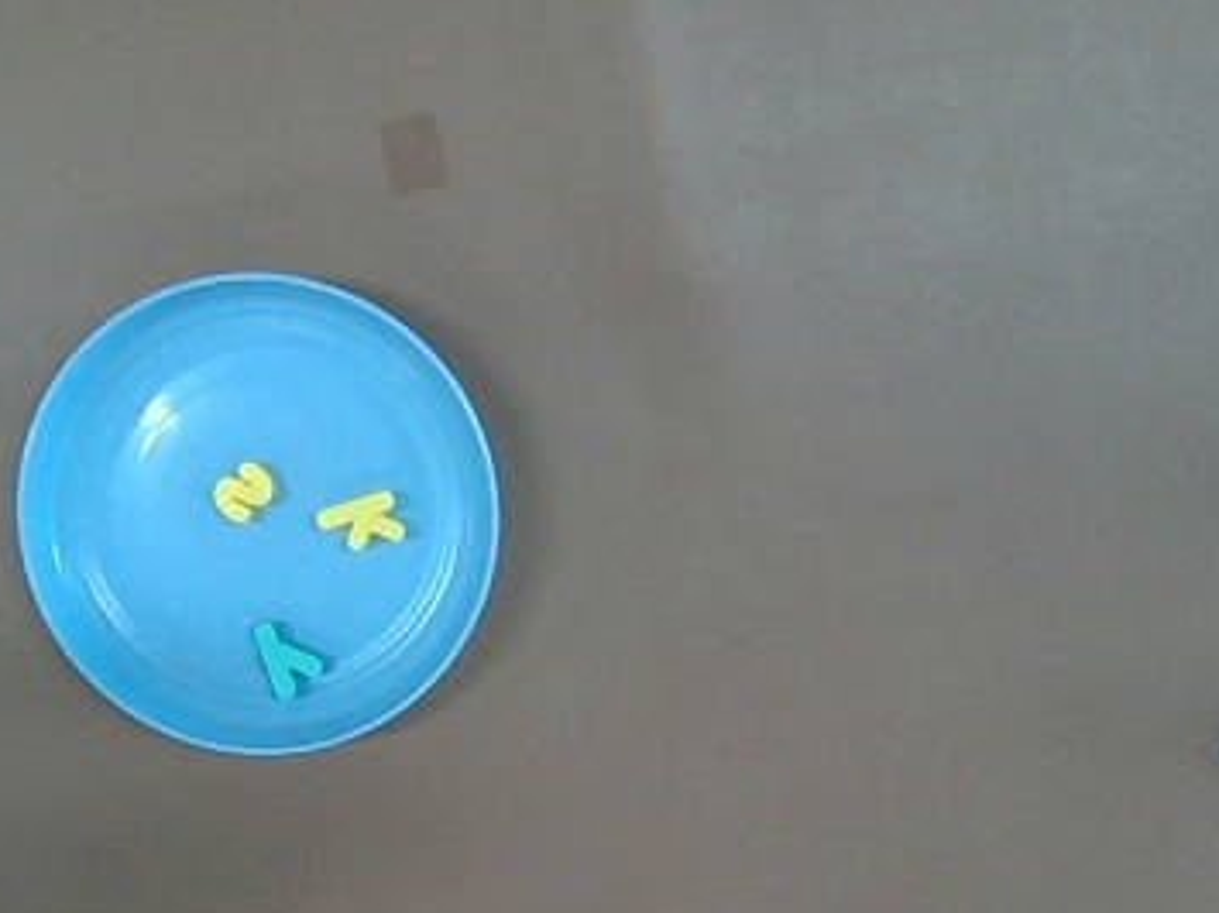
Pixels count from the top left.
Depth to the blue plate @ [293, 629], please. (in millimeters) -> Roughly 568 millimeters from the viewpoint.
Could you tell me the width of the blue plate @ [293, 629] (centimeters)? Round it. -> Just about 20 centimeters.
